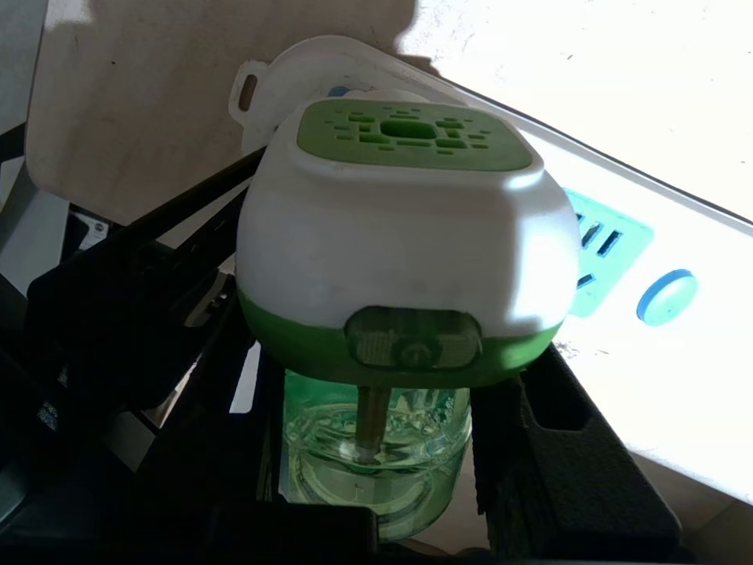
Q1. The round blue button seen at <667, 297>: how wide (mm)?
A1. 20 mm

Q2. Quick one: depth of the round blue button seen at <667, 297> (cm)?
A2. 15.6 cm

